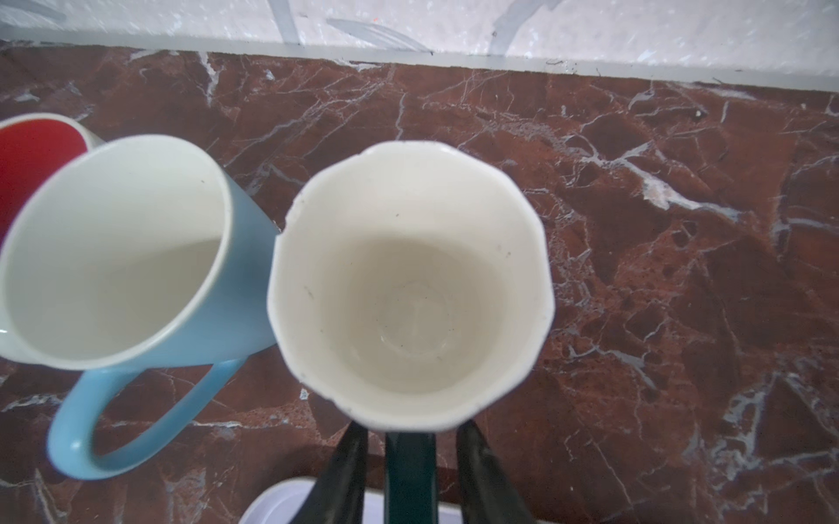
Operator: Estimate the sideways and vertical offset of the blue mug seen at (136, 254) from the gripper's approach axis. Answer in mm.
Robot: Left 129 mm, up 28 mm
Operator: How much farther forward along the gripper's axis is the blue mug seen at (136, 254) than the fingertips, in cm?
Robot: 6.8 cm
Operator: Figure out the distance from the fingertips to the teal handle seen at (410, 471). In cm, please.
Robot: 1.2 cm
